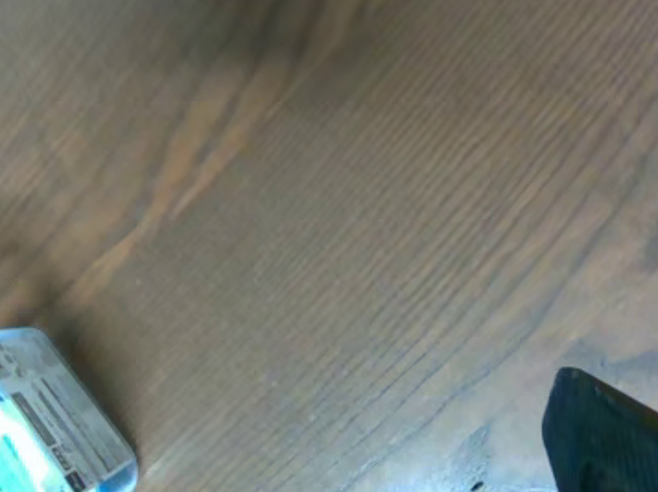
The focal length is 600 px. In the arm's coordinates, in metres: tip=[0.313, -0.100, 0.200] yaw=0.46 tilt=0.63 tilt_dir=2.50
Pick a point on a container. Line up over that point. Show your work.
Container: at (43, 470)
Going straight down, the gripper lands at: (383, 316)
Offset right in the picture ~ -0.147 m
Offset up in the picture ~ -0.069 m
Picture right, in the arm's axes = (cos(yaw), sin(yaw)) = (cos(0.46), sin(0.46)) = (0.896, 0.444)
Picture up, in the arm's axes = (-sin(yaw), cos(yaw)) = (-0.444, 0.896)
Move = offset right * picture right + offset up * picture up = -0.147 * (0.896, 0.444) + (-0.069) * (-0.444, 0.896) = (-0.101, -0.127) m
New position = tip + move = (0.313, -0.100) + (-0.101, -0.127) = (0.212, -0.227) m
Length of the move = sqrt((-0.101)**2 + (-0.127)**2) = 0.162 m
Lined up already (within 0.02 m)? 0.162 >= 0.02, so no
